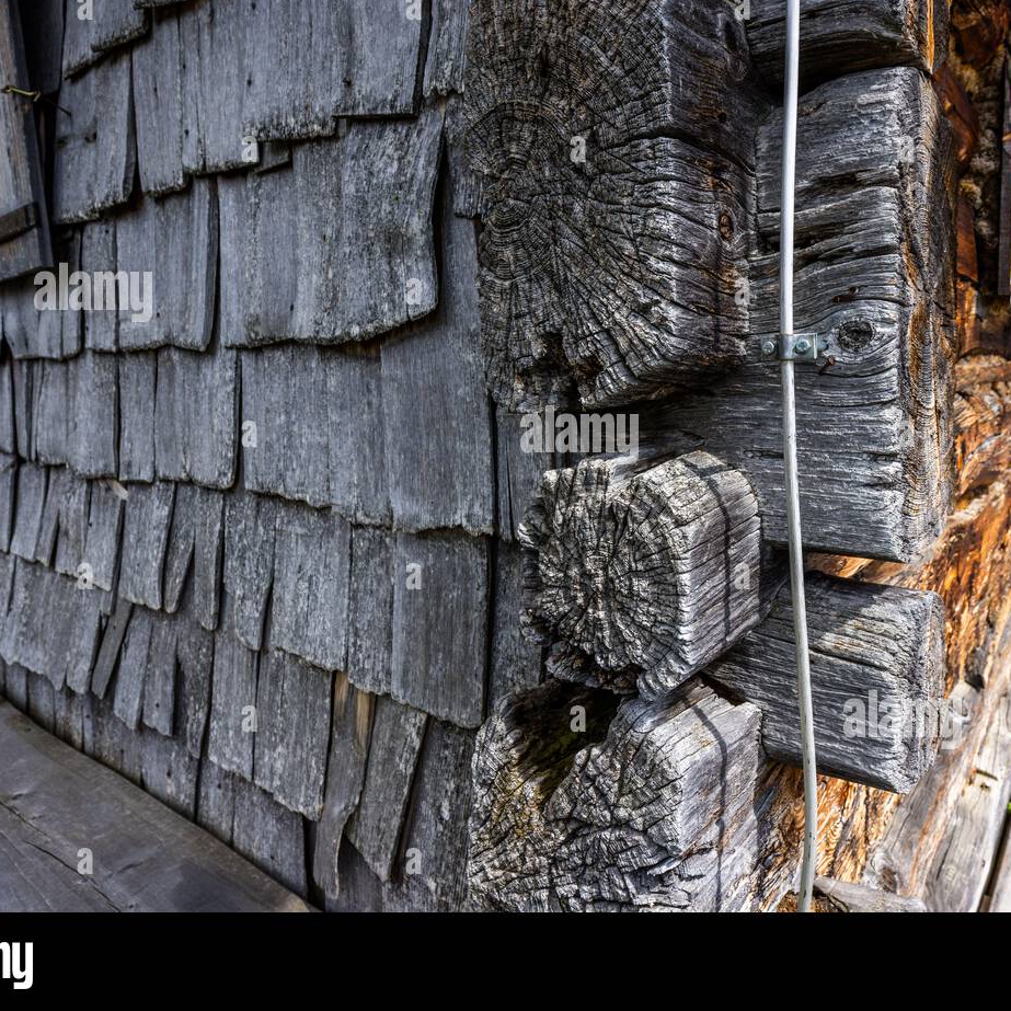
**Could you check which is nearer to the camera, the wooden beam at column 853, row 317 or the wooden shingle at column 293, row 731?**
the wooden beam

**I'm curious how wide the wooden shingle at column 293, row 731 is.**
8.0 cm

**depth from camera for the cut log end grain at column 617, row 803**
56.3 cm

